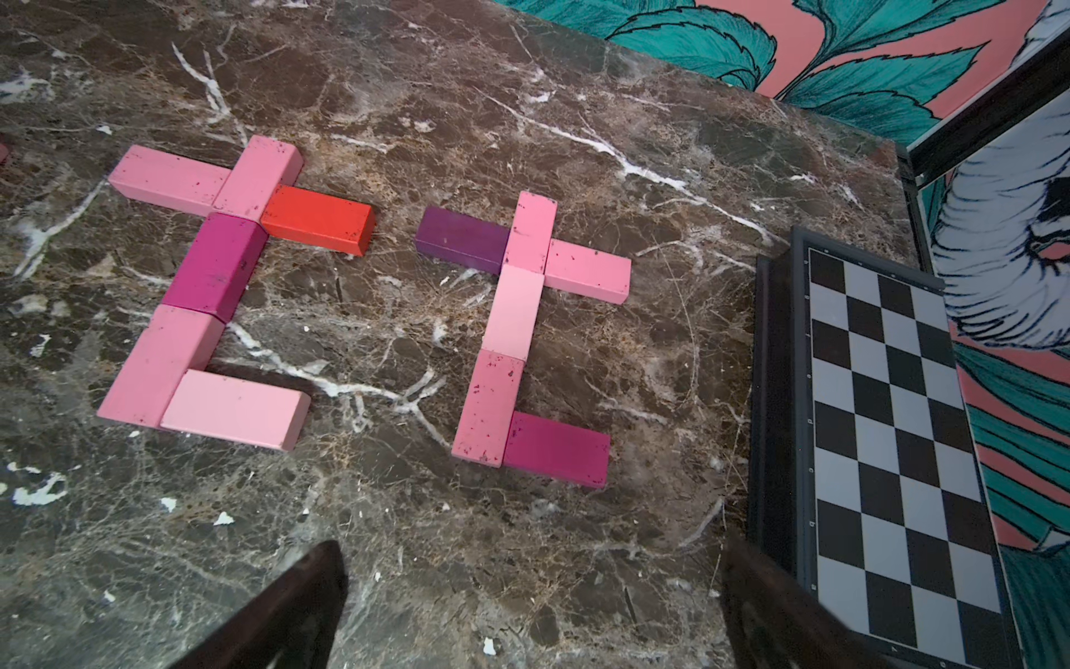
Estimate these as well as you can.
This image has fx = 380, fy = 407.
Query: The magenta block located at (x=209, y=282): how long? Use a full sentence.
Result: The longest side of the magenta block located at (x=209, y=282) is approximately 6 cm.
